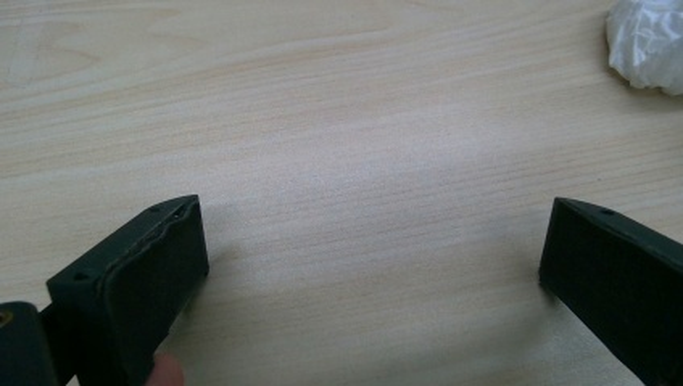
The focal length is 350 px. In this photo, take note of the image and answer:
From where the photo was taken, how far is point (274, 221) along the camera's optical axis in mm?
104

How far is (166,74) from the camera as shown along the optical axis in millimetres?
130

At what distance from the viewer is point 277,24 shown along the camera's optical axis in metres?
0.141

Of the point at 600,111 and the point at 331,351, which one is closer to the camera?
the point at 331,351

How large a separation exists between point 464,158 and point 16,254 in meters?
0.137

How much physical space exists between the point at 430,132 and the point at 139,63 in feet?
0.367

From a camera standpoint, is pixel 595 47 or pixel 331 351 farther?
pixel 595 47

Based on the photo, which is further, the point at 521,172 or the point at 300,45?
the point at 300,45

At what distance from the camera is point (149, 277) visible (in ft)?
0.211

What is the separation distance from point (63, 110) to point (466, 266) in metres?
0.144

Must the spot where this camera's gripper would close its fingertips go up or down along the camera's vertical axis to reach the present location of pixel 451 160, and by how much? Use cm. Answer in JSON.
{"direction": "up", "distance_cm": 1.8}

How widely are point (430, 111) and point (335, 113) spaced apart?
0.033m

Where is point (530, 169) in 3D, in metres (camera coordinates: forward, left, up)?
(0.110, -0.060, 0.008)

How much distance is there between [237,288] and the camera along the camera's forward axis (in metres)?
0.095

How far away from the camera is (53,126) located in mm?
120

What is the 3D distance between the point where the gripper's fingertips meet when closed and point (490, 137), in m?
0.048

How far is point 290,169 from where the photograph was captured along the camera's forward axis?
0.111 metres

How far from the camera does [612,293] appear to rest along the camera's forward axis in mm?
66

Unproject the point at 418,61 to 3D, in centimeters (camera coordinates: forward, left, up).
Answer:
(13.1, -2.9, 4.9)

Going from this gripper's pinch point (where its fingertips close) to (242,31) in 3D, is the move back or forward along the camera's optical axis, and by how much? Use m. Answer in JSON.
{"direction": "forward", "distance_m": 0.026}

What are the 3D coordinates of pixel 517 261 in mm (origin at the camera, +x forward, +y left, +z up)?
(97, -49, -19)

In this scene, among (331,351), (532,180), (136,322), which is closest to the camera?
(136,322)

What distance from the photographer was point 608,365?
86 millimetres

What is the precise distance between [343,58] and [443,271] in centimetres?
8.5

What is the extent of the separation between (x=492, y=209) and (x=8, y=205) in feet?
0.484

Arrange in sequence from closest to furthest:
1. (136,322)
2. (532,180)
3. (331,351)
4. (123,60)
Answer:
(136,322)
(331,351)
(532,180)
(123,60)

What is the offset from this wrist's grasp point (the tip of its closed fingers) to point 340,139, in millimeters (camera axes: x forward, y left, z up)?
(3, 10, 25)
